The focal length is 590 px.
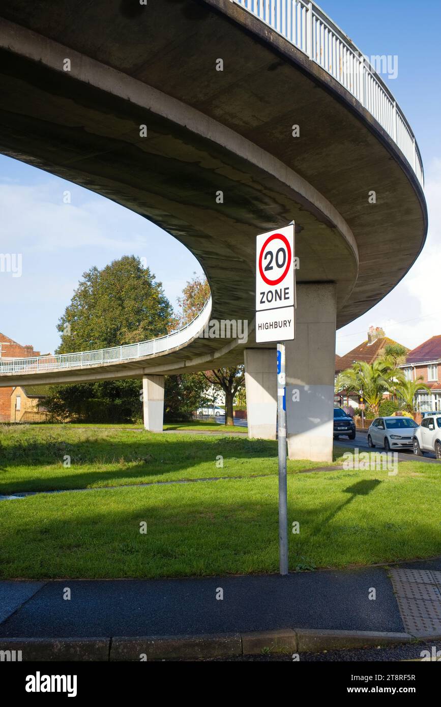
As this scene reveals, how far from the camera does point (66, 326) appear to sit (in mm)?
66125

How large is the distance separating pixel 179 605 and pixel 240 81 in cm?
686

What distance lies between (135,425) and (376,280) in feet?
121

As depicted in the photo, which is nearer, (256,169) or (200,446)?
(256,169)

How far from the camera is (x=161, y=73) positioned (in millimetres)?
8078

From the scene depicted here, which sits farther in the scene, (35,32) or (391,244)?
(391,244)

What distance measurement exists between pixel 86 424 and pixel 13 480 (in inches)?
1699

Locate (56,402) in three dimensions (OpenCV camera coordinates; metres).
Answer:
(-17.63, 5.23, 63.47)

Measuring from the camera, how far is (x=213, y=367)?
42938mm

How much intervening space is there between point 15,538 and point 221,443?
17.2 m

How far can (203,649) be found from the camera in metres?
4.14

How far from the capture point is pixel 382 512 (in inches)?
341

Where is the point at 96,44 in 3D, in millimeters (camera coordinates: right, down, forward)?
(-1560, -3900, 7441)

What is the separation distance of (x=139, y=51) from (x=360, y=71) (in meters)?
4.36

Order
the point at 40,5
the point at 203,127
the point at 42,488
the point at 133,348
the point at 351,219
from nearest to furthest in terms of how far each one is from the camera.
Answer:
1. the point at 40,5
2. the point at 203,127
3. the point at 42,488
4. the point at 351,219
5. the point at 133,348

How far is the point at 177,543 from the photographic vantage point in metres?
6.87

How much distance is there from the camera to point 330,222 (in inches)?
507

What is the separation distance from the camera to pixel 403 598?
515 cm

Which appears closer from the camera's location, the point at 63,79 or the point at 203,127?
the point at 63,79

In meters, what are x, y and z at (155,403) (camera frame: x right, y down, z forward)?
(-4.75, 3.65, 43.34)

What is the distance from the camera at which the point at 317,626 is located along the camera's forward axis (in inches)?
174

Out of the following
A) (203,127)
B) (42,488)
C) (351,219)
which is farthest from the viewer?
(351,219)

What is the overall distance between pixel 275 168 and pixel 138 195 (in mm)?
2771
